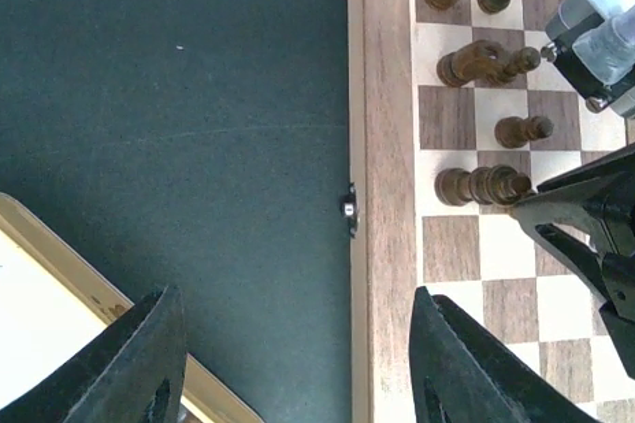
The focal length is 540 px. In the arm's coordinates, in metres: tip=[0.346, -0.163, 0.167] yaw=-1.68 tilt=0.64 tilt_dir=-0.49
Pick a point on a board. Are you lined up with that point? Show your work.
Board: at (413, 126)
Where the gripper would land if lowered vertically: (211, 255)
Gap right in the image ≈ 0.090 m
Gap up in the image ≈ 0.059 m
Image right, in the arm's axes = (cos(yaw), sin(yaw)) = (cos(-1.68), sin(-1.68)) = (-0.109, -0.994)
Image up, in the arm's axes = (-sin(yaw), cos(yaw)) = (0.994, -0.109)
Move = gap right * image right + gap up * image up = 0.090 * (-0.109, -0.994) + 0.059 * (0.994, -0.109) = (0.049, -0.096) m
Goal = tip + move = (0.346, -0.163) + (0.049, -0.096) = (0.395, -0.259) m
Distance to move = sqrt(0.049^2 + (-0.096)^2) = 0.108 m
Lined up (within 0.02 m)? 0.108 >= 0.02, so no
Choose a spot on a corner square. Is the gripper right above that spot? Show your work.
Corner square: at (448, 125)
Where the gripper would land if lowered vertically: (211, 255)
Gap right in the image ≈ 0.108 m
Gap up in the image ≈ 0.061 m
Image right, in the arm's axes = (cos(yaw), sin(yaw)) = (cos(-1.68), sin(-1.68)) = (-0.109, -0.994)
Image up, in the arm's axes = (-sin(yaw), cos(yaw)) = (0.994, -0.109)
Move = gap right * image right + gap up * image up = 0.108 * (-0.109, -0.994) + 0.061 * (0.994, -0.109) = (0.049, -0.114) m
Goal = tip + move = (0.346, -0.163) + (0.049, -0.114) = (0.395, -0.277) m
Distance to move = sqrt(0.049^2 + (-0.114)^2) = 0.124 m
Lined up (within 0.02 m)? 0.124 >= 0.02, so no
